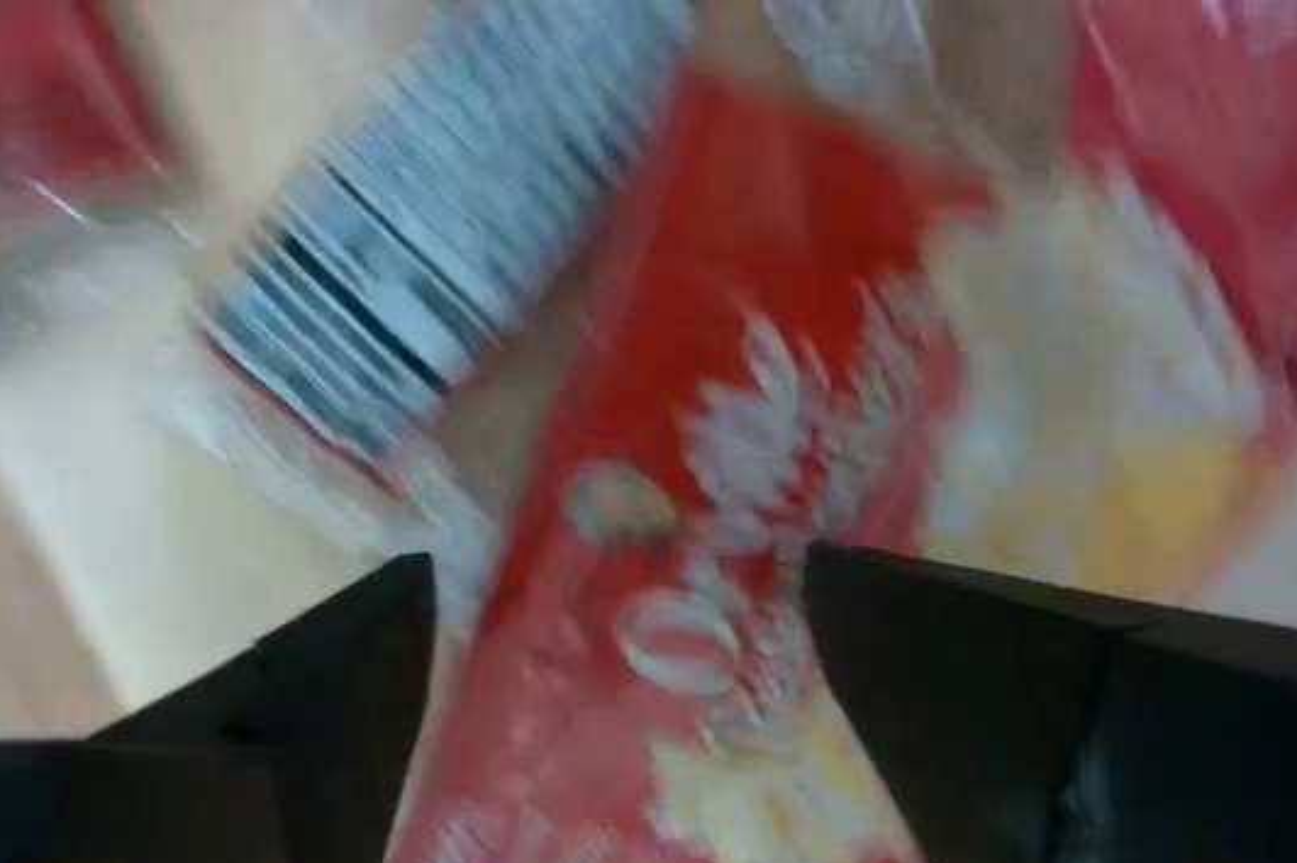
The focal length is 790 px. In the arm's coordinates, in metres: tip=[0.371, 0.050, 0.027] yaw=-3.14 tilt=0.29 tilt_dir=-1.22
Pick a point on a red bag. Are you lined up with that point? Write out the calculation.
Red bag: at (737, 488)
Where the gripper would land: (621, 538)
Gap right in the picture ~ 0.021 m
Gap up in the picture ~ 0.009 m
Picture right, in the arm's axes = (cos(yaw), sin(yaw)) = (cos(-3.14), sin(-3.14)) = (-1.000, -0.002)
Picture up, in the arm's axes = (-sin(yaw), cos(yaw)) = (0.002, -1.000)
Move = gap right * picture right + gap up * picture up = 0.021 * (-1.000, -0.002) + 0.009 * (0.002, -1.000) = (-0.021, -0.009) m
Goal = tip + move = (0.371, 0.050) + (-0.021, -0.009) = (0.350, 0.041) m
Length of the move = sqrt((-0.021)**2 + (-0.009)**2) = 0.023 m
Lined up (within 0.02 m)? 0.023 >= 0.02, so no
